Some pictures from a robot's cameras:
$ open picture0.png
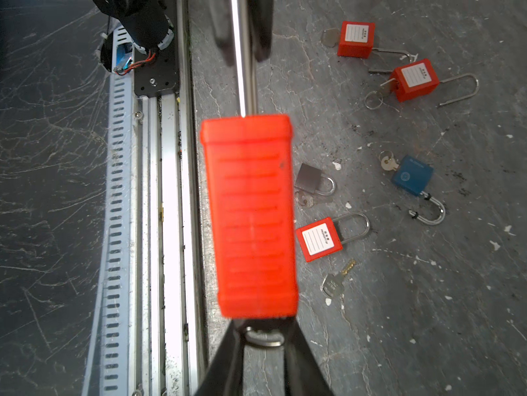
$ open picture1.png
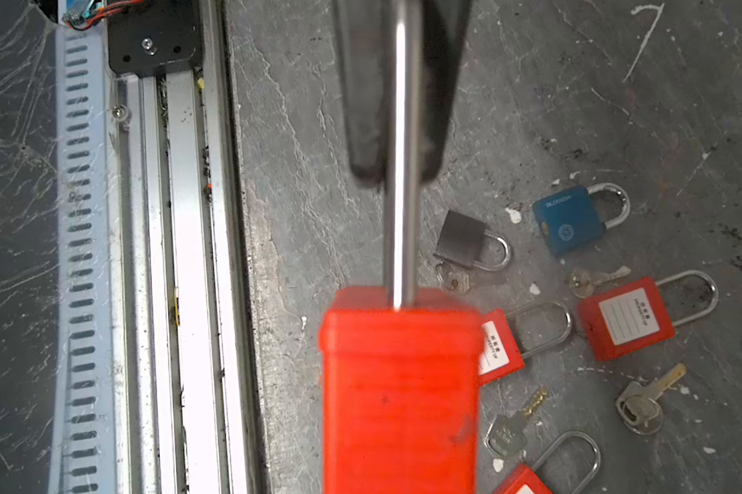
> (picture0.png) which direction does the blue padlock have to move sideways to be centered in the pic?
left
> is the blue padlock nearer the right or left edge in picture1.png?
right
